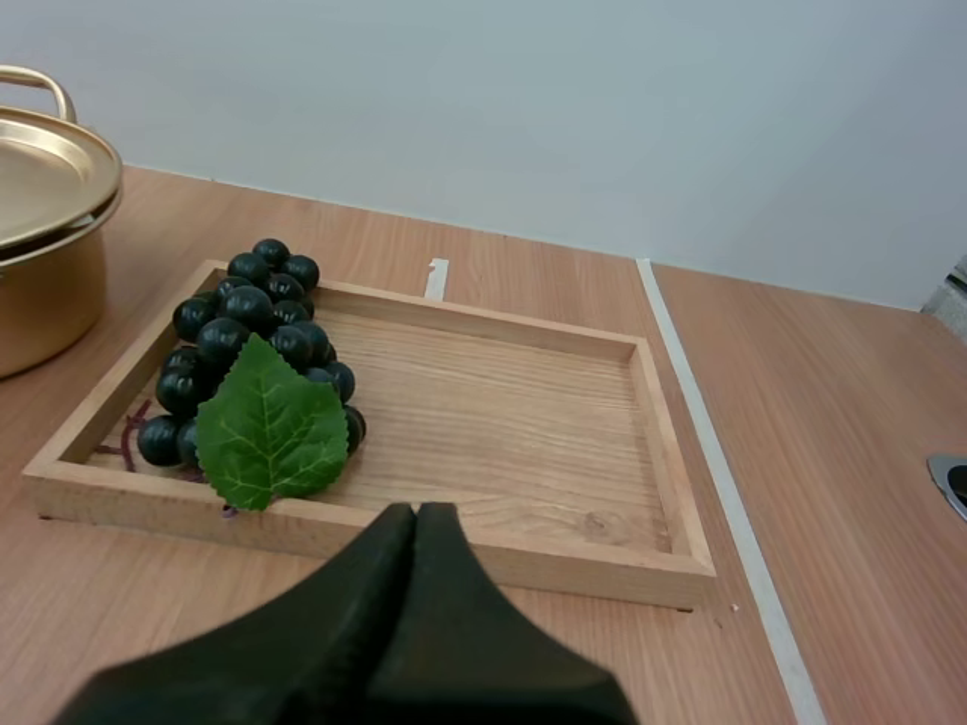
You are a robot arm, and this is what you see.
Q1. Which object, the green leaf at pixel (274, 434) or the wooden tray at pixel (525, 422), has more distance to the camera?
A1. the wooden tray

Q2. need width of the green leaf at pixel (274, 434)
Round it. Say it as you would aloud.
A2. five centimetres

